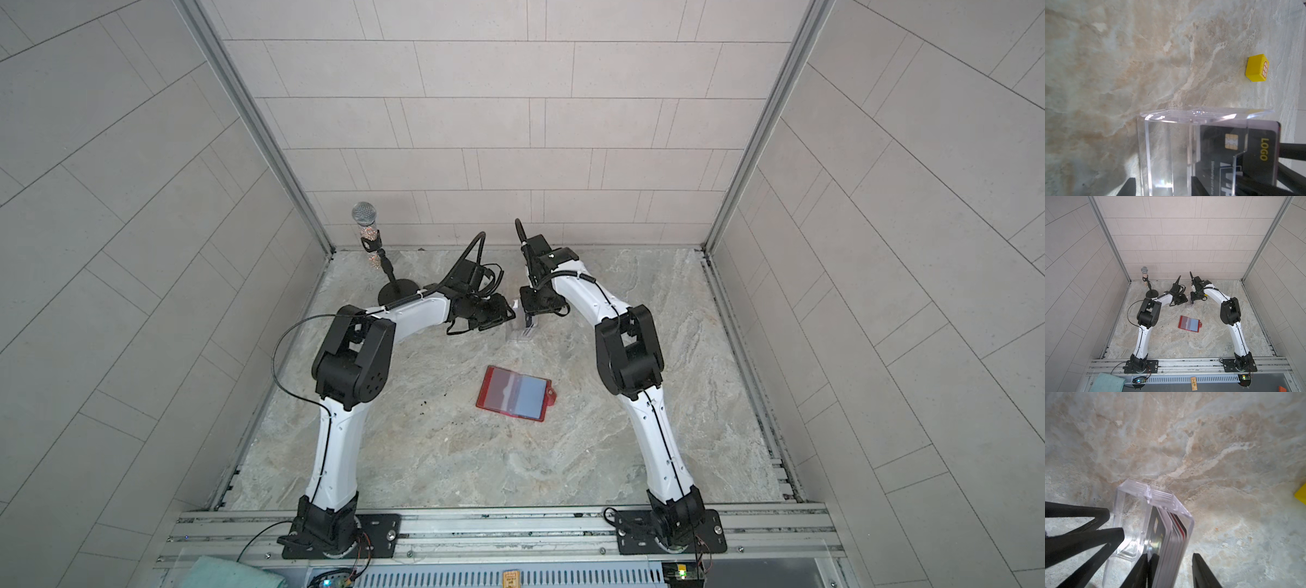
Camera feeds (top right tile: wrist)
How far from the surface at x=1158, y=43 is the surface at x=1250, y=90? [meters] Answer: 0.190 meters
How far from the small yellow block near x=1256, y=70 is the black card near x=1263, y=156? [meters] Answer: 0.159 meters
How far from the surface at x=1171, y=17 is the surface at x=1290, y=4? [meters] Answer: 0.381 meters
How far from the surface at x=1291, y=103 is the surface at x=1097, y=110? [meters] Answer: 0.516 meters
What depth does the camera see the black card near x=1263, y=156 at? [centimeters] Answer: 9.5 centimeters
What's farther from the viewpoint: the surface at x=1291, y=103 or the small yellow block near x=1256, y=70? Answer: The surface at x=1291, y=103
